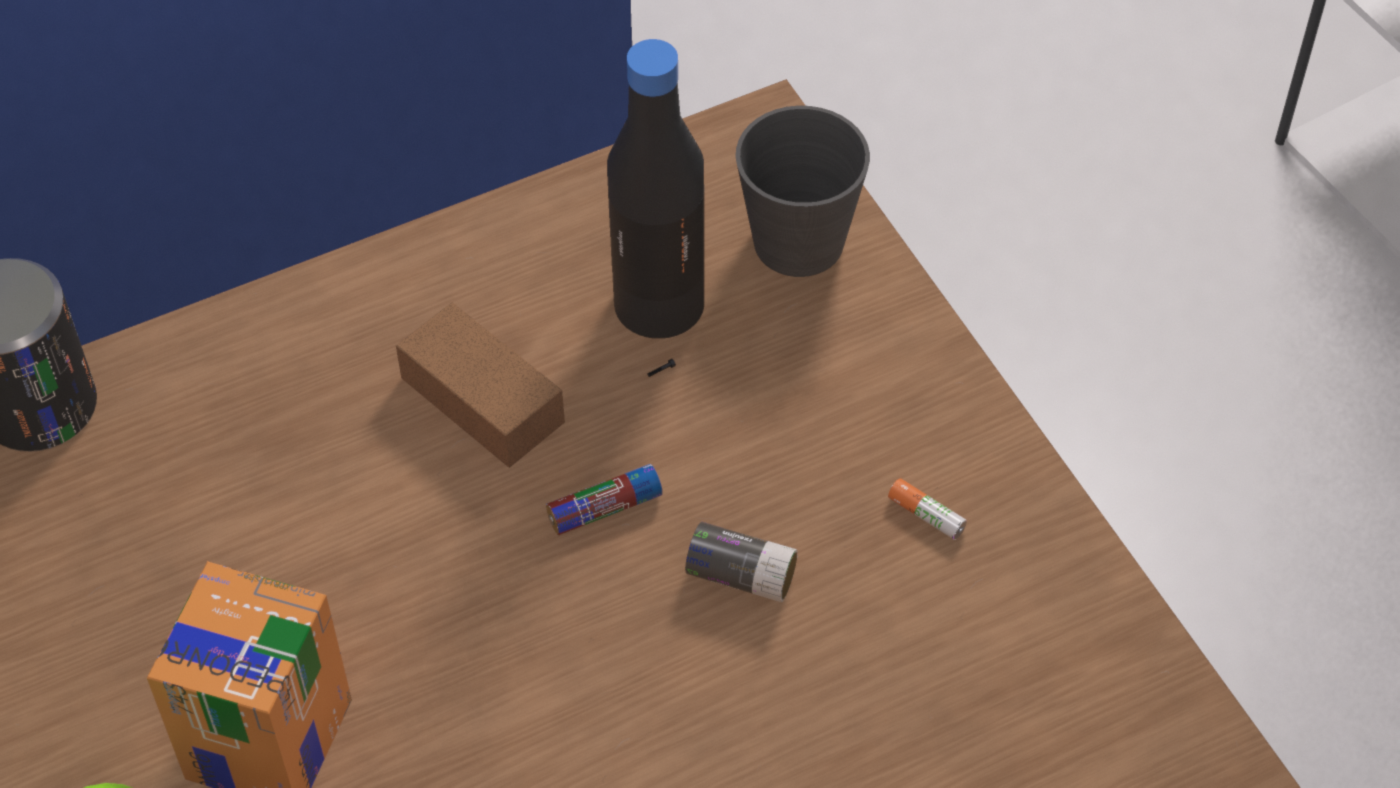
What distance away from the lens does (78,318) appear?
6.536ft

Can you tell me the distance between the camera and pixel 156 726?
1.42 m

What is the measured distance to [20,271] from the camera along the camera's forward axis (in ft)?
4.85

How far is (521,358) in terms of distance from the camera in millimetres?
1530

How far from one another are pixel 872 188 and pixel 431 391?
1071 mm

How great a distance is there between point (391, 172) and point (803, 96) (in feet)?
2.27

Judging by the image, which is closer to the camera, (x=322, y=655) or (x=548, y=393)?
(x=322, y=655)

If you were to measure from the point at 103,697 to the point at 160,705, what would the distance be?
4.72 inches

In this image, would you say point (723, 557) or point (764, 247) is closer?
point (723, 557)

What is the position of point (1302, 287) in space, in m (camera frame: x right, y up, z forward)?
(0.609, 0.108, 2.451)

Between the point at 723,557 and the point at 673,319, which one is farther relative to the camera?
the point at 673,319

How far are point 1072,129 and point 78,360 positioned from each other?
135.2 cm

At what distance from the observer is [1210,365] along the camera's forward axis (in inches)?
94.23

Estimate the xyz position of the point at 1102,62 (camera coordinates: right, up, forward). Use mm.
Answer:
(437, 360, 2636)

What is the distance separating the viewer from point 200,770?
137.9 cm

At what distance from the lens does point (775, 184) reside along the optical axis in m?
1.63

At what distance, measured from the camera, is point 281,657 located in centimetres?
130.8
